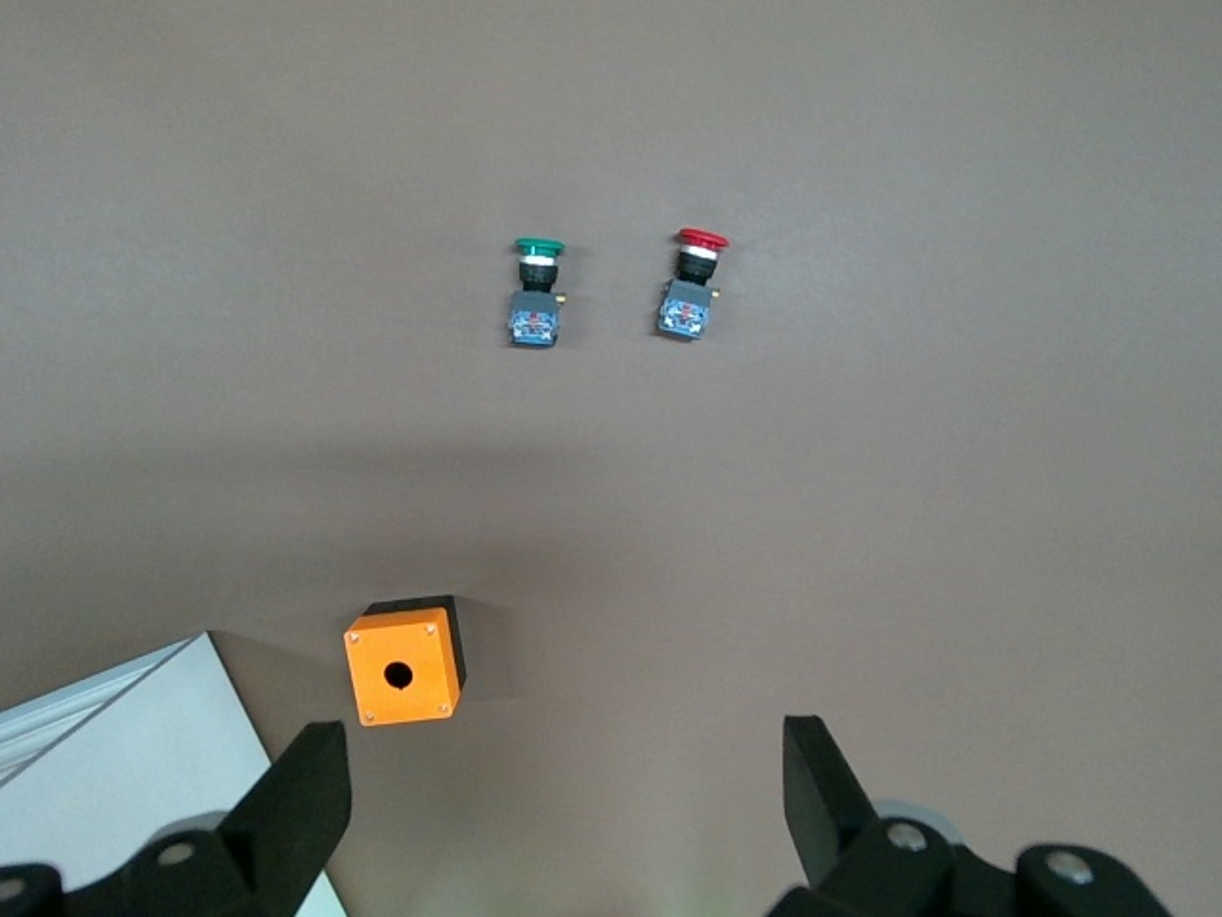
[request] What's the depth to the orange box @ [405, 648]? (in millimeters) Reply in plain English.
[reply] The depth of the orange box @ [405, 648] is 567 mm.
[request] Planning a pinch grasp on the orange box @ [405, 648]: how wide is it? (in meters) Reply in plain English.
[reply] In reality, the orange box @ [405, 648] is 0.084 m wide.
